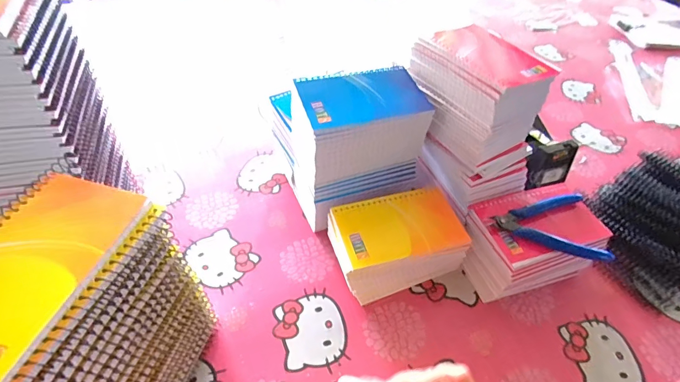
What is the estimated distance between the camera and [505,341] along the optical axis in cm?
41.6

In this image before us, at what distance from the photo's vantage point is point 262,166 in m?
0.582

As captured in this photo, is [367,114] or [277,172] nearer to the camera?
[367,114]

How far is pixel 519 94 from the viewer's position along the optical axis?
15.15 inches

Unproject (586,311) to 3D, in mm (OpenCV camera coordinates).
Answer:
(280, 136, 443)

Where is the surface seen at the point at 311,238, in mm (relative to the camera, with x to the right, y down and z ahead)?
(-37, 60, 497)

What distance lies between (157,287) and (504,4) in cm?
116.4

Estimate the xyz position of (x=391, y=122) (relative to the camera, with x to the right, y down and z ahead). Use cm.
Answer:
(5.2, -7.1, 40.0)

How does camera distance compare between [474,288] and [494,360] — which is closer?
[494,360]

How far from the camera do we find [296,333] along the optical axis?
41.3 cm

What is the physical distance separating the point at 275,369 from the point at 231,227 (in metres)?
0.190

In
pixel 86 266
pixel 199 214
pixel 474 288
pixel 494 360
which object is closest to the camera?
pixel 86 266

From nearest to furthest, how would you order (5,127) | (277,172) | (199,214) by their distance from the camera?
(5,127)
(199,214)
(277,172)

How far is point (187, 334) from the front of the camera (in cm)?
34.6

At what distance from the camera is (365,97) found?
41.0 cm

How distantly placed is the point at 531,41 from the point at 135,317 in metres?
0.983

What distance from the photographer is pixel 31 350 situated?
0.201 m

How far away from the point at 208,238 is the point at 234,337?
138 millimetres

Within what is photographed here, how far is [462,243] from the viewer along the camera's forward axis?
1.323 ft

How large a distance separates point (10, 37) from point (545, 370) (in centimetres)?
53.9

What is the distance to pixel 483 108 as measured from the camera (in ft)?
1.254

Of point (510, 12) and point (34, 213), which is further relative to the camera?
point (510, 12)

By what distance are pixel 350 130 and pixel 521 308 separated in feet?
0.921
